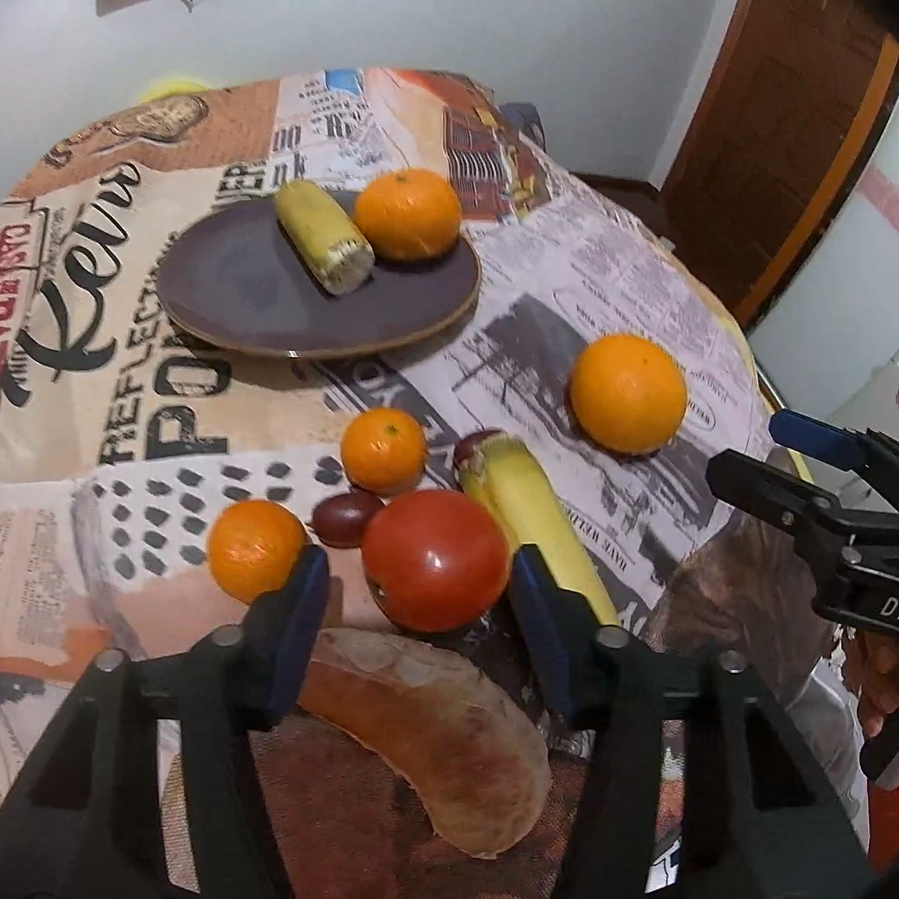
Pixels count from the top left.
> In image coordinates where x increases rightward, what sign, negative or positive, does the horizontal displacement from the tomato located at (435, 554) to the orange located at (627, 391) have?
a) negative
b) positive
b
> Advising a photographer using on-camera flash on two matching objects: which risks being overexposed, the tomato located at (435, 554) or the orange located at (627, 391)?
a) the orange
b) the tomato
b
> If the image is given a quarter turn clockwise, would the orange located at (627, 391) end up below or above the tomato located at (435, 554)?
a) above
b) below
b
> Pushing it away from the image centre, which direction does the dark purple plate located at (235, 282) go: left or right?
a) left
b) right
a
